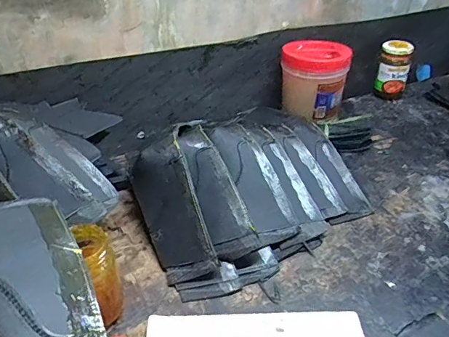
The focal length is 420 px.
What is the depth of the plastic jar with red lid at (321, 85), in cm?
78.6
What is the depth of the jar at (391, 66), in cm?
88.1
